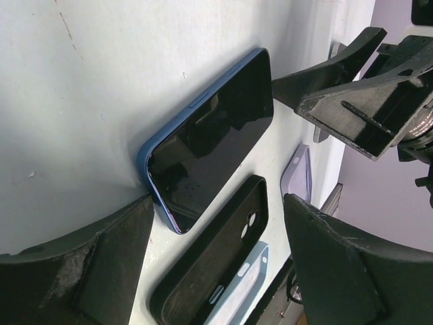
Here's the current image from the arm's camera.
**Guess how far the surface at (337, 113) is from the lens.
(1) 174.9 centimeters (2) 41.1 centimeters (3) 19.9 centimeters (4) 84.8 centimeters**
3

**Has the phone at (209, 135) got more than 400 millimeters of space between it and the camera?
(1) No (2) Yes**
1

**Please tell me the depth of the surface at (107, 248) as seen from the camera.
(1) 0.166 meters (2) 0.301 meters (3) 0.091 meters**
3

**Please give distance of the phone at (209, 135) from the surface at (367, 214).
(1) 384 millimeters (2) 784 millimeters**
2

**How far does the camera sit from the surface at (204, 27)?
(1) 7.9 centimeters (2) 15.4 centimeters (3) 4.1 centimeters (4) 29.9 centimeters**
2

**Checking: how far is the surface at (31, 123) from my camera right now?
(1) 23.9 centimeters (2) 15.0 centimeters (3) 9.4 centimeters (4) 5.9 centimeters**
3

